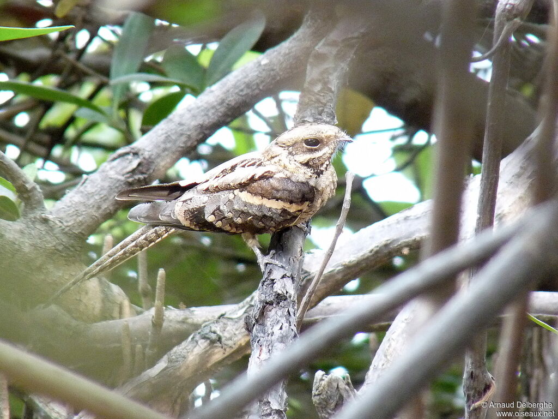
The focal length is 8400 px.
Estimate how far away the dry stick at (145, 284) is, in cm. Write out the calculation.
Opposite edges: (139, 253), (148, 309)
Actual size ≈ 4.5 cm
Size in pixels = √((148 - 139)² + (309 - 253)²) = 57 px
Depth = focal length × actual size / size in pixels = 8400 × 4.5 / 57 = 663.2 cm
